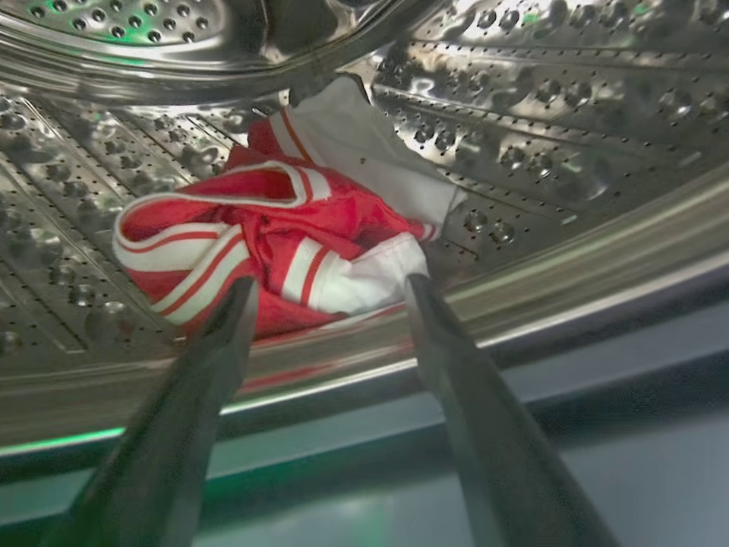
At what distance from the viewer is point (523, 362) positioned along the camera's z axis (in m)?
0.118

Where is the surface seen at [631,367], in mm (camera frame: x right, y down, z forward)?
(76, 27, 111)

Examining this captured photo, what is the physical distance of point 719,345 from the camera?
0.338ft

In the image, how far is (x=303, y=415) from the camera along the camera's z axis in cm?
12.0

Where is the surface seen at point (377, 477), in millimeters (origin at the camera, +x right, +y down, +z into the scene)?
(4, 66, 122)

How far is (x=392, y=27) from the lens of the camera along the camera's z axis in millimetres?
300

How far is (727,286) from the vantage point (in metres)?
0.103

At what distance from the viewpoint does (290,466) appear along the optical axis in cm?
12.3

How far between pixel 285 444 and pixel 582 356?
9.5cm

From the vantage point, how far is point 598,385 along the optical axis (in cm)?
11.3

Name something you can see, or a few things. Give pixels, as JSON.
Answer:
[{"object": "striped garment", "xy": [265, 235]}, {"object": "drum", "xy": [539, 136]}]

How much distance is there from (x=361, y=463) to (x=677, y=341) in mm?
99

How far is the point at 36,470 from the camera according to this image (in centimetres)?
10.1
